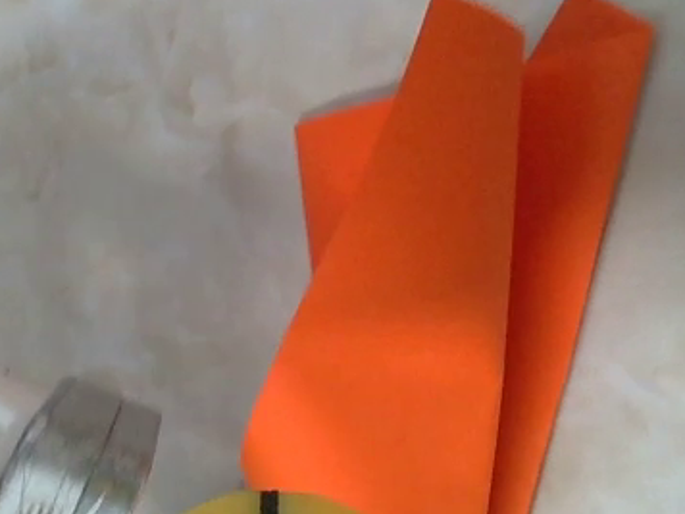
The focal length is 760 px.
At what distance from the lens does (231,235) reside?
197 mm

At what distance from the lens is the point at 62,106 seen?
239mm

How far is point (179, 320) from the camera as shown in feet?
0.70

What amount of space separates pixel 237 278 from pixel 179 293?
2.5 centimetres

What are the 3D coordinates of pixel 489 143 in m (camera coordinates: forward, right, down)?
(0.134, 0.025, -0.020)

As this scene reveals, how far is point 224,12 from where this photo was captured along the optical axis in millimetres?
189

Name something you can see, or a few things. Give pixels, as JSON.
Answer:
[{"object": "paper", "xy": [422, 299]}]

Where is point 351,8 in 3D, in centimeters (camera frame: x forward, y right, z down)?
(16.6, 0.2, -5.4)

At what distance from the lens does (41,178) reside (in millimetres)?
252

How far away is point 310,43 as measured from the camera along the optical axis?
173mm

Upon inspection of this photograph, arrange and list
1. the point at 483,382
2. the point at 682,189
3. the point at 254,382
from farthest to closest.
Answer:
the point at 254,382
the point at 483,382
the point at 682,189

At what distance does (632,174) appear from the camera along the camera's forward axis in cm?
13.4

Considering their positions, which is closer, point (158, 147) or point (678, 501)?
point (678, 501)

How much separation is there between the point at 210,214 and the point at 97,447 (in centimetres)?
8.1

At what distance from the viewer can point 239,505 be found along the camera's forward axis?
0.278ft

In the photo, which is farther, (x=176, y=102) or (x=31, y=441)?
(x=176, y=102)

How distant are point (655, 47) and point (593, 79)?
1.1 cm
